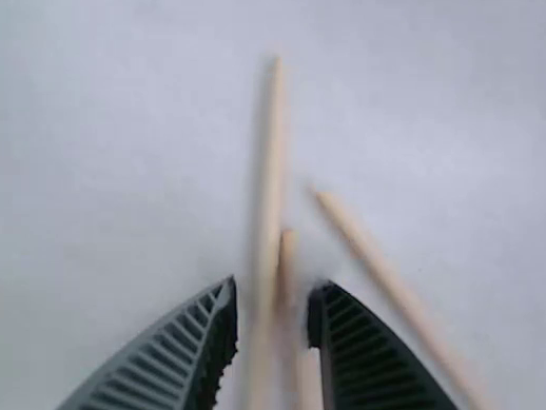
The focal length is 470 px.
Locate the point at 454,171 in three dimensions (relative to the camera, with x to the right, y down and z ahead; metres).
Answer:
(0.045, -0.008, 0.120)

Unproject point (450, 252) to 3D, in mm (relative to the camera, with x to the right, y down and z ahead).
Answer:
(45, 12, 123)

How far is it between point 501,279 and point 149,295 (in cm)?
9.2

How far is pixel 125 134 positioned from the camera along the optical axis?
122 mm

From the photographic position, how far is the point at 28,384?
0.13 metres

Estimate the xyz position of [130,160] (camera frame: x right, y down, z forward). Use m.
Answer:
(-0.037, -0.011, 0.123)

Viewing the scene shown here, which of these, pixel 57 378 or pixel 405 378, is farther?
pixel 57 378

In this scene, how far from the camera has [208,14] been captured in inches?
4.59

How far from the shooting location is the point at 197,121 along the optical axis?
12.0 cm

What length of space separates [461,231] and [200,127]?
0.07m

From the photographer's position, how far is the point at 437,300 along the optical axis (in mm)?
124

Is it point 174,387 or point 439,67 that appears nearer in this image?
point 174,387

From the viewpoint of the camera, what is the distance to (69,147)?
0.403ft

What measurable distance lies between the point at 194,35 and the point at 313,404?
0.335ft

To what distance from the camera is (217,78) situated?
11.9 cm

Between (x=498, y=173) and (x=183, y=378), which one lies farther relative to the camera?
(x=498, y=173)

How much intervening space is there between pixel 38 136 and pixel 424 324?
0.11 m

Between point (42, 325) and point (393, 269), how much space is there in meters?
0.10

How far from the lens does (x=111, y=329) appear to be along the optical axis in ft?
0.42

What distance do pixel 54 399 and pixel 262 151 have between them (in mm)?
90

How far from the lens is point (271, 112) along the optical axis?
0.392ft
